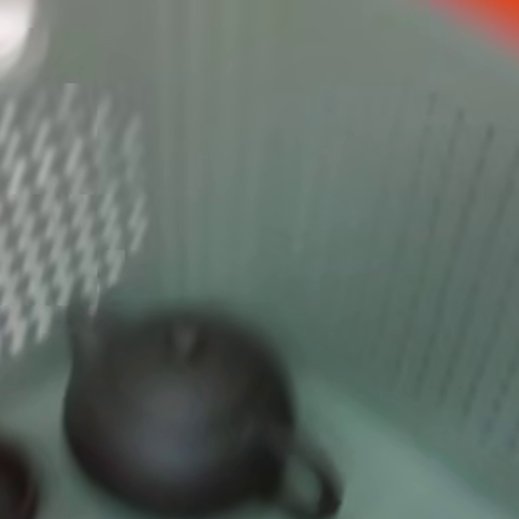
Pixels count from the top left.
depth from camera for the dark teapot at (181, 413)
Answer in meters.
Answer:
about 0.353 meters
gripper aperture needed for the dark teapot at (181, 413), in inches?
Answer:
about 3.2 inches
